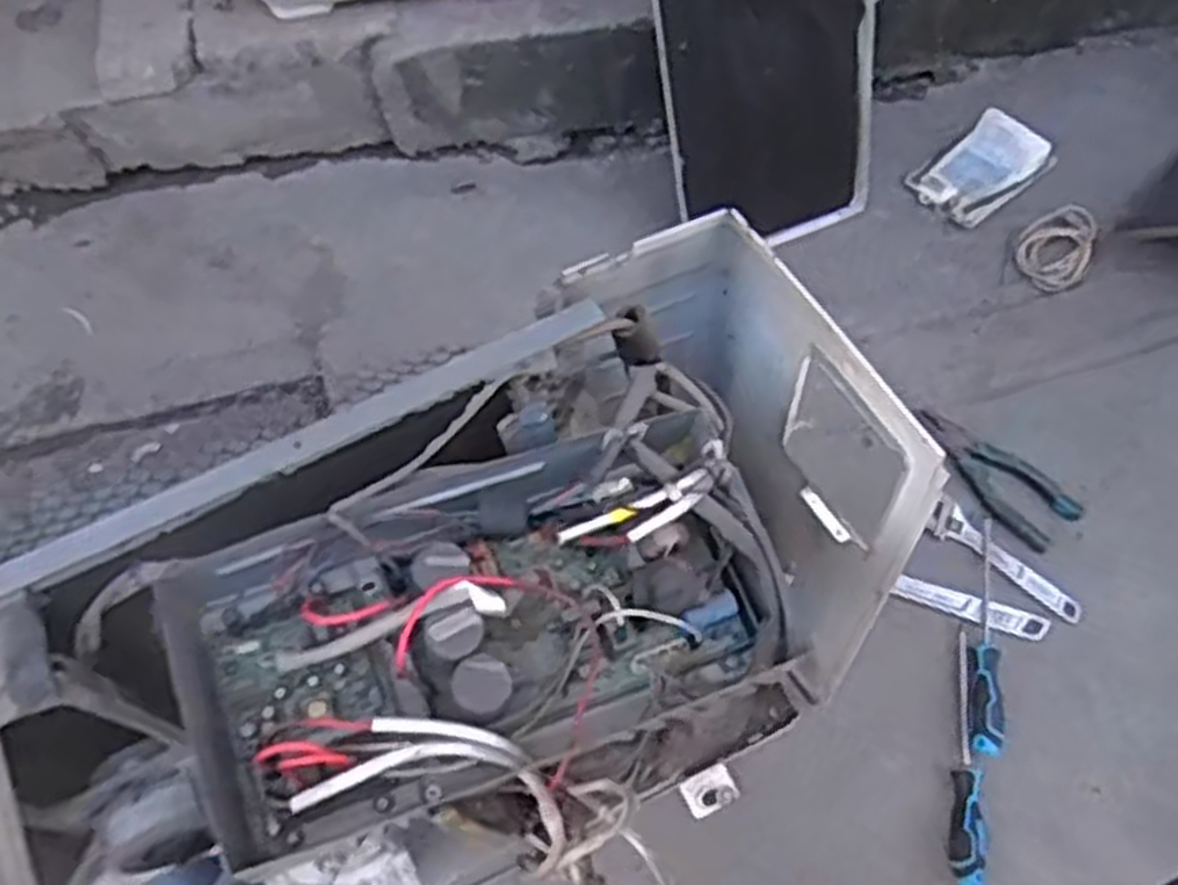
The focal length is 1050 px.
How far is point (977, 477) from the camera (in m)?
1.149
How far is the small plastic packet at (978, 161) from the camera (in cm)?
131.2
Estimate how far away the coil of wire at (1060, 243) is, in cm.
124.3
